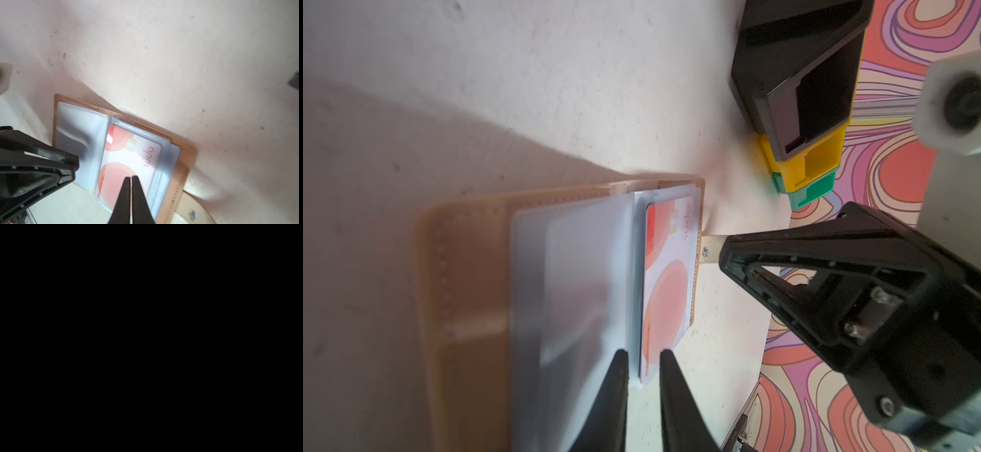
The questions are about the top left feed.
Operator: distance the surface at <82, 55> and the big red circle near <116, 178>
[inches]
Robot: 5.3 inches.
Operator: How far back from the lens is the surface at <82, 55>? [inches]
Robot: 5.4 inches.
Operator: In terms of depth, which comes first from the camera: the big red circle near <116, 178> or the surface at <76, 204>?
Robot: The big red circle near <116, 178>.
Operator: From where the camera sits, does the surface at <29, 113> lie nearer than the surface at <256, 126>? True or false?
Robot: False.
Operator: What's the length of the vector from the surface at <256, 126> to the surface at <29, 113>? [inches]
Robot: 11.5 inches.
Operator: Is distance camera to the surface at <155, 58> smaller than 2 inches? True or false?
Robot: False.
